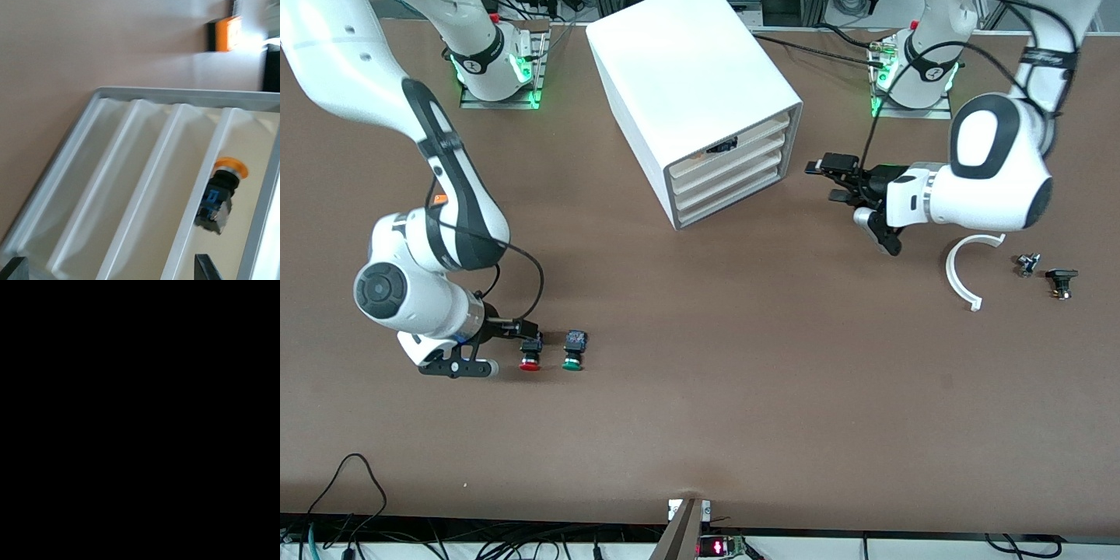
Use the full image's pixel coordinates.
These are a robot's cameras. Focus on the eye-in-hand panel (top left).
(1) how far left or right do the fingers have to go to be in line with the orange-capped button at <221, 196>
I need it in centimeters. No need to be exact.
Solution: 10 centimeters to the right.
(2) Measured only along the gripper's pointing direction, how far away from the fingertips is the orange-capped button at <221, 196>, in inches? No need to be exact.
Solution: About 5 inches.
